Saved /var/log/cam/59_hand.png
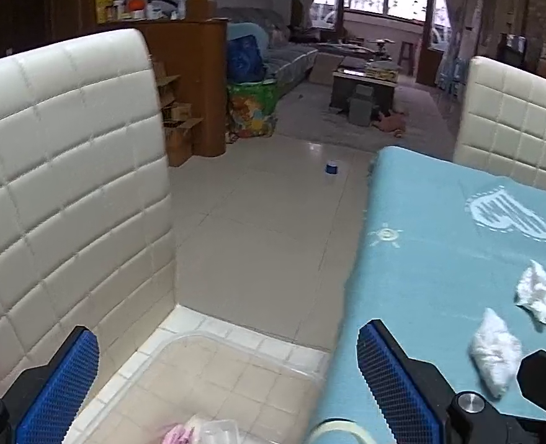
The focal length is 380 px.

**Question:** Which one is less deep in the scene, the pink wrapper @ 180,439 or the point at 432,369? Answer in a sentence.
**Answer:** The pink wrapper @ 180,439 and the point at 432,369 differ in depth, and the closer of them is the point at 432,369.

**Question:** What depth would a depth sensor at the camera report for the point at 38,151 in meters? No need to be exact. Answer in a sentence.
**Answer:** Measured from the camera, the point at 38,151 is 0.3 m away.

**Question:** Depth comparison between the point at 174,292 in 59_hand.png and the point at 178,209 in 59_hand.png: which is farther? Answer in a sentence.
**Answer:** Of the point at 174,292 in 59_hand.png and the point at 178,209 in 59_hand.png, the one with the larger depth is the point at 178,209 in 59_hand.png.

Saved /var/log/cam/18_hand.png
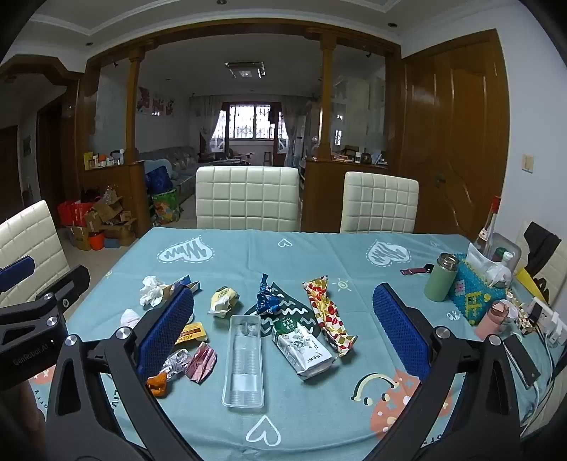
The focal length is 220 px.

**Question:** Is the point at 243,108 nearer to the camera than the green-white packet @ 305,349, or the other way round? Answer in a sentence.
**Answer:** Out of the green-white packet @ 305,349 and the point at 243,108, closest to the camera is the green-white packet @ 305,349.

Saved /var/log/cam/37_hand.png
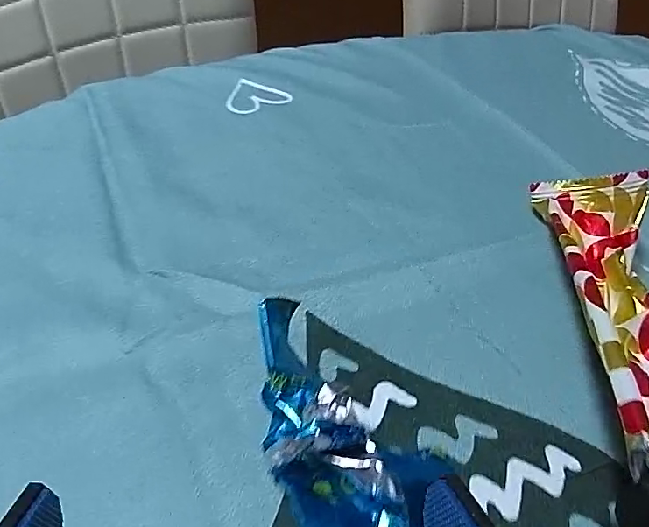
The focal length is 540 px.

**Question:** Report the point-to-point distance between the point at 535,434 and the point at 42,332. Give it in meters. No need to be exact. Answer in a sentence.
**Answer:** The segment joining the point at 535,434 and the point at 42,332 has a length of 0.2 m.

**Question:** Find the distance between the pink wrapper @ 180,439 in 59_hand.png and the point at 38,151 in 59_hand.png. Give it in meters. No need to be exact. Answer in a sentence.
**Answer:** Going straight from the pink wrapper @ 180,439 in 59_hand.png to the point at 38,151 in 59_hand.png covers 0.4 m.

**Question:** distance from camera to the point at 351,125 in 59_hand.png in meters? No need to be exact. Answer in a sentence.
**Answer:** The scene depth at the point at 351,125 in 59_hand.png is 3.1 m.

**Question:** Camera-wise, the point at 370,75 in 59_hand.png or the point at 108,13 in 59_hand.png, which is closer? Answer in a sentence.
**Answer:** Out of the point at 370,75 in 59_hand.png and the point at 108,13 in 59_hand.png, closest to the camera is the point at 108,13 in 59_hand.png.

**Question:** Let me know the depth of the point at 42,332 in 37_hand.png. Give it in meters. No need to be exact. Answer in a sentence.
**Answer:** The camera is separated from the point at 42,332 in 37_hand.png by 0.2 m.

